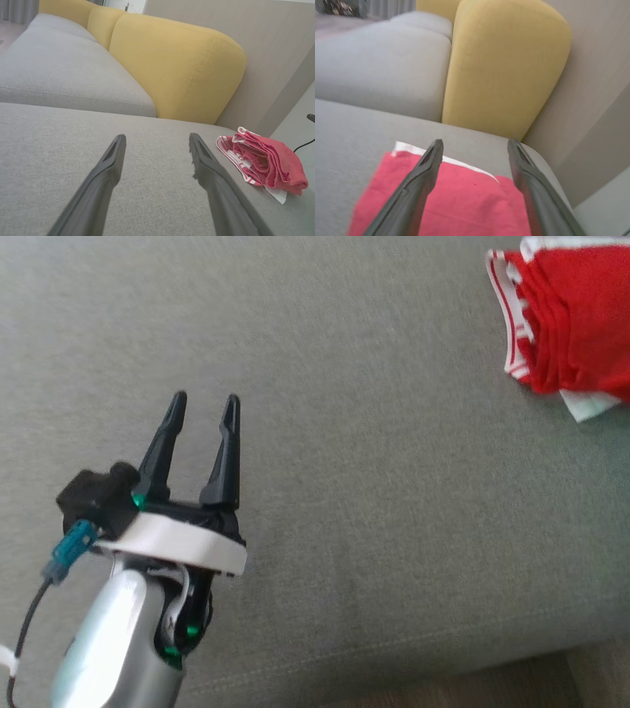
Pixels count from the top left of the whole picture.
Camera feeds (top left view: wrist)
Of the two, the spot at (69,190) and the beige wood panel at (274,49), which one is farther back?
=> The beige wood panel at (274,49) is further away.
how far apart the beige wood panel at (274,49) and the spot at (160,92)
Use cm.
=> 50.8 cm
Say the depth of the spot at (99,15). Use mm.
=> Its depth is about 1766 mm.
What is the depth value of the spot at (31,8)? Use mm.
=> The camera is 2617 mm from the spot at (31,8).
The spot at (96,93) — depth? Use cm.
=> Roughly 53.2 cm.
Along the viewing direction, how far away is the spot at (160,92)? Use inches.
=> 28.9 in.
